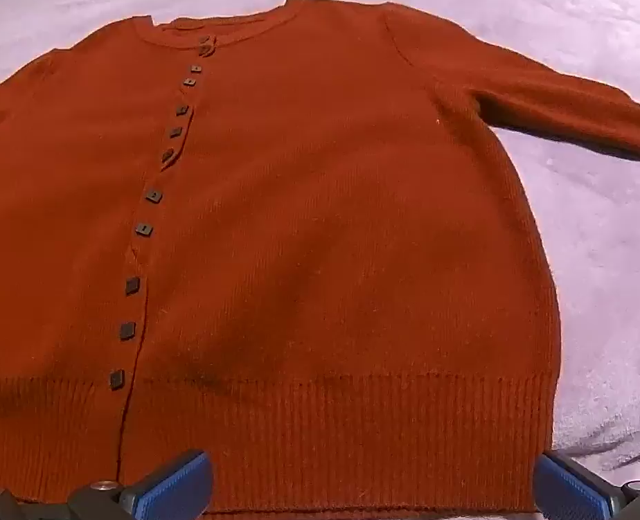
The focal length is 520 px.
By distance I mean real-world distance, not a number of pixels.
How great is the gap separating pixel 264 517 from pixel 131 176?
24.3 cm

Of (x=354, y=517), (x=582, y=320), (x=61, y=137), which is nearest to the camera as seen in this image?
(x=354, y=517)

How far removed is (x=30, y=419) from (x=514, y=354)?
25.9 cm

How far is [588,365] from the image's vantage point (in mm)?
235

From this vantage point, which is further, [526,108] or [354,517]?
[526,108]

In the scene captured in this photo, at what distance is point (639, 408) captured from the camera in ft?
0.71

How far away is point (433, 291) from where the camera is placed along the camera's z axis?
272 millimetres

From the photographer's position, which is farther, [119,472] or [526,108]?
[526,108]

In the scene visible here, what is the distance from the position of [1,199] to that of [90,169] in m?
0.08

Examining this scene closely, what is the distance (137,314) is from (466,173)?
0.726 ft

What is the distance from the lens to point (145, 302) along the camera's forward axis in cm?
27.2

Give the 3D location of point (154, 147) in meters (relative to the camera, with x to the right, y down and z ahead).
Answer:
(-0.123, -0.086, 0.364)

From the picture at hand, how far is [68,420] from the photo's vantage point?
0.775 ft

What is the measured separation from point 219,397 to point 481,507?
13.7 cm

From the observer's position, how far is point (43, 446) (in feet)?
0.76

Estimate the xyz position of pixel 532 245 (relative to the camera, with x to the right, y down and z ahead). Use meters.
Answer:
(0.120, -0.011, 0.278)

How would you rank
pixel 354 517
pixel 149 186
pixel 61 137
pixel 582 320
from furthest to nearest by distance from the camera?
pixel 61 137
pixel 149 186
pixel 582 320
pixel 354 517

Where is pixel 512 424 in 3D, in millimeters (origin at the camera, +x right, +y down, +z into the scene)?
(90, 76, 222)

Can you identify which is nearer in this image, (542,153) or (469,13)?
(542,153)

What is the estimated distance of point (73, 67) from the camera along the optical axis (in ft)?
1.54

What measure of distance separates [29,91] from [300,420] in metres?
0.45

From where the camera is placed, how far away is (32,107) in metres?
0.43

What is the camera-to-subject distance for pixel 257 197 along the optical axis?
1.045 feet
